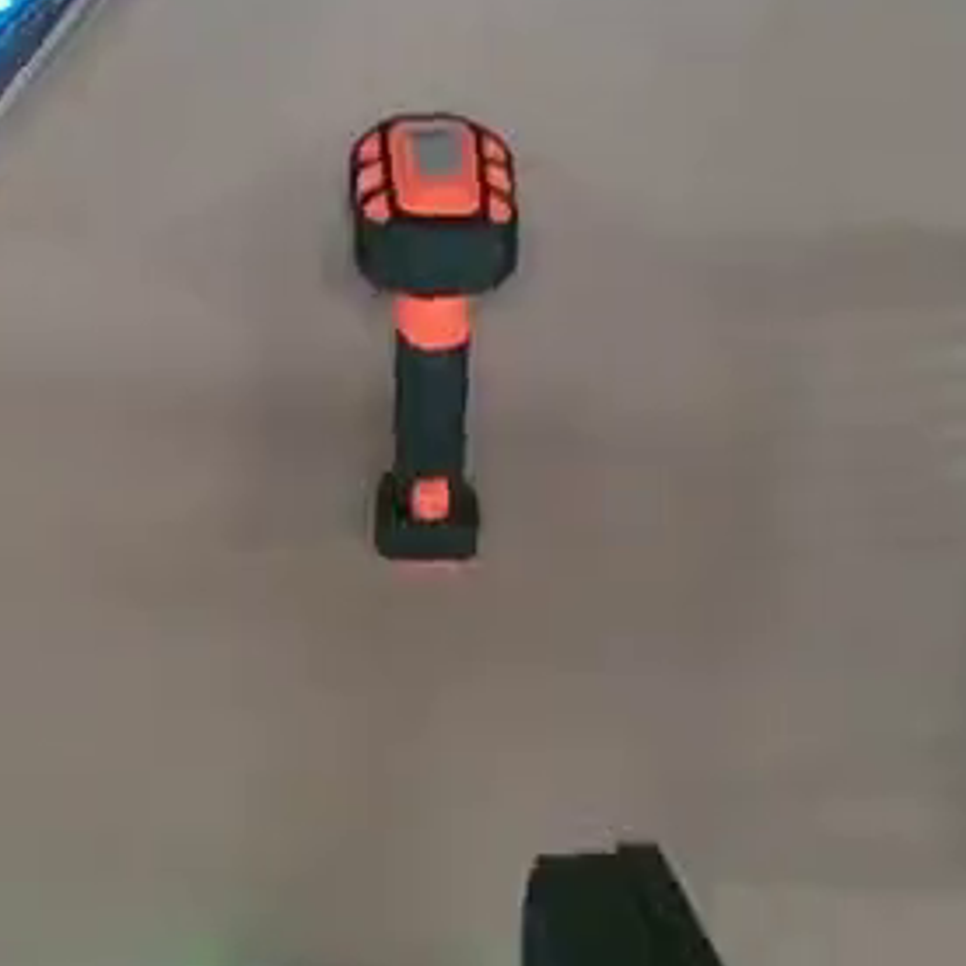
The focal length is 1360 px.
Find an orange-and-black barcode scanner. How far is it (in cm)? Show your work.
Position in the image: (435, 173)
Endpoints: (434, 117), (434, 558)
Size in pixels = 558 - 117 = 441 px
Physical size: about 19.5 cm
Distance = focal length * physical size / size in pixels = 1360 * 19.5 / 441 = 60.1 cm
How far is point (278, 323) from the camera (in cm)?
65.1
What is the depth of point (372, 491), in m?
0.675
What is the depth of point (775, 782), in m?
0.717
